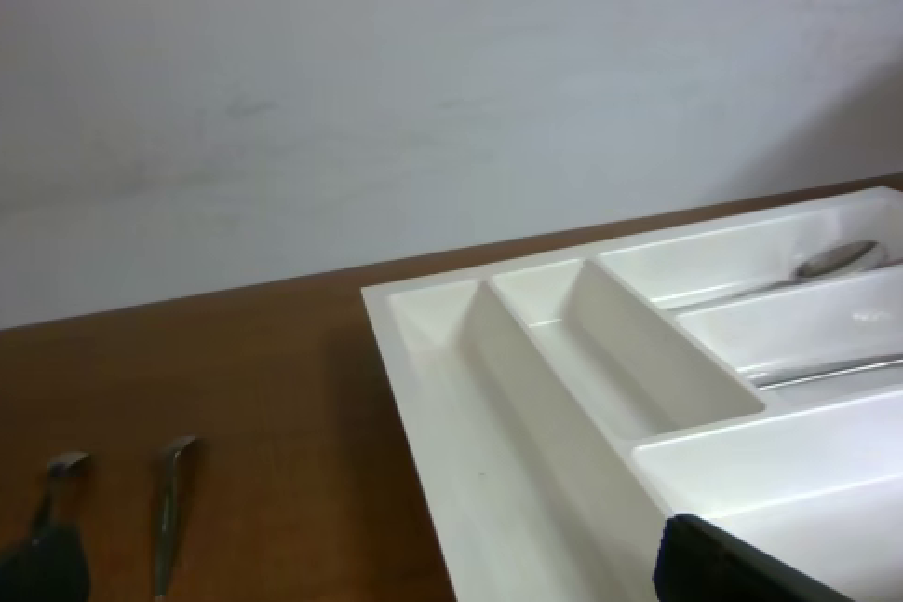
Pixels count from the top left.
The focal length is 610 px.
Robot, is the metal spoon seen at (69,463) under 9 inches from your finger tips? No
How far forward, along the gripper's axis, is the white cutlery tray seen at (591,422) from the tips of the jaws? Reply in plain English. The remaining forward travel before the fingers are even with the white cutlery tray seen at (591,422) is 17.6 centimeters.
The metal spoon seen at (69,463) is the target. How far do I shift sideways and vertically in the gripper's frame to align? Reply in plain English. The in-plane displacement from the gripper axis to the metal spoon seen at (69,463) amounts to 20.1 centimeters to the left and 17.5 centimeters down.
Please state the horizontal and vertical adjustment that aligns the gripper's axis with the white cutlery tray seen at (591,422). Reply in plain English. To line the gripper up with the white cutlery tray seen at (591,422) in its own frame, it should move 10.5 centimeters to the right and 9.5 centimeters down.
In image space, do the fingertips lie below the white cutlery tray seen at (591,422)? Yes.
